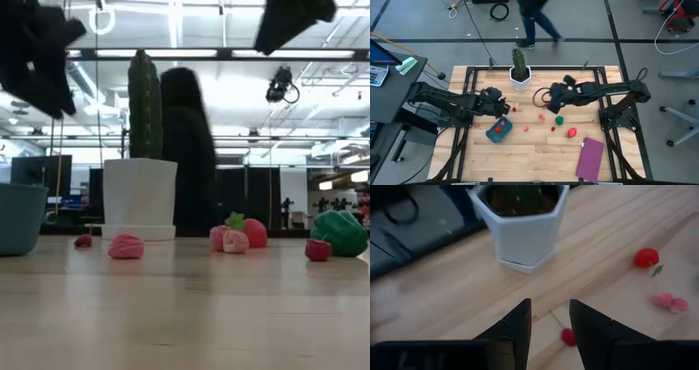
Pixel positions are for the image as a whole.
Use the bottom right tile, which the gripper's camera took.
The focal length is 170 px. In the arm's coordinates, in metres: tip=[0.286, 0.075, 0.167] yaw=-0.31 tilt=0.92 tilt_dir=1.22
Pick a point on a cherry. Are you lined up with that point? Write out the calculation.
Cherry: pixel (568, 336)
Going straight down, the gripper lands at: (536, 352)
Gap right in the image ≈ 0.050 m
Gap up in the image ≈ 0.023 m
Image right, in the arm's axes = (cos(yaw), sin(yaw)) = (cos(-0.31), sin(-0.31)) = (0.952, -0.305)
Image up, in the arm's axes = (-sin(yaw), cos(yaw)) = (0.305, 0.952)
Move = gap right × image right + gap up × image up = 0.050 × (0.952, -0.305) + 0.023 × (0.305, 0.952) = (0.055, 0.007) m
Goal = tip + move = (0.286, 0.075) + (0.055, 0.007) = (0.341, 0.082) m
Length of the move = √(0.055² + 0.007²) = 0.055 m
Lined up (within 0.02 m)? 0.055 ≥ 0.02, so no
